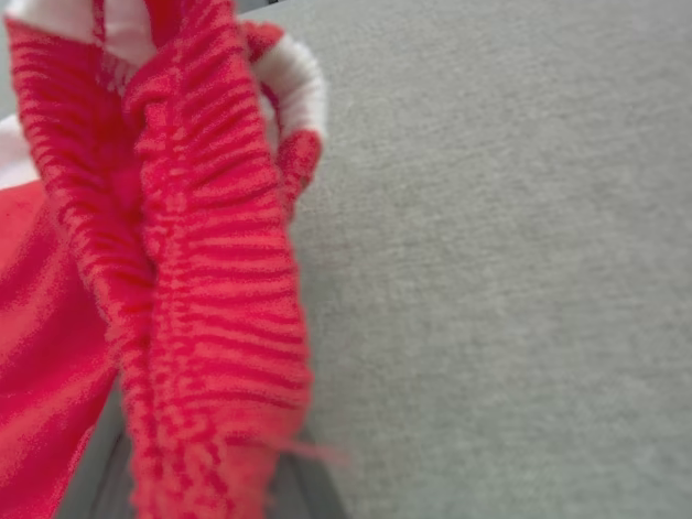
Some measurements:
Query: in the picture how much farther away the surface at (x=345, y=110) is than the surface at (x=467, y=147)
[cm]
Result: 2.4 cm
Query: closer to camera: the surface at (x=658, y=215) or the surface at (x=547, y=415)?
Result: the surface at (x=547, y=415)
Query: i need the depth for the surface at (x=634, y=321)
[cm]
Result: 11.9 cm
